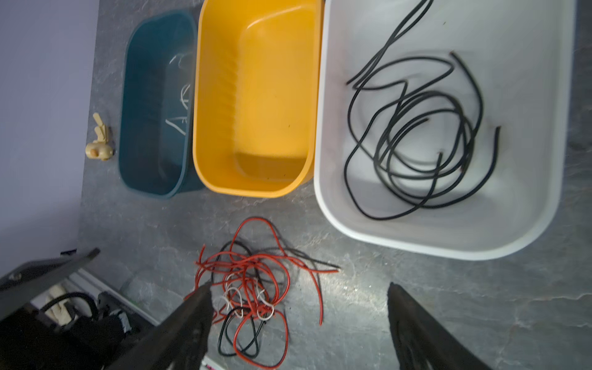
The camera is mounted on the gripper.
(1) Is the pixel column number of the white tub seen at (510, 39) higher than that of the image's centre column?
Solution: Yes.
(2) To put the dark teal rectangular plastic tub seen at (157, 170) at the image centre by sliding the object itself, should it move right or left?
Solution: Right.
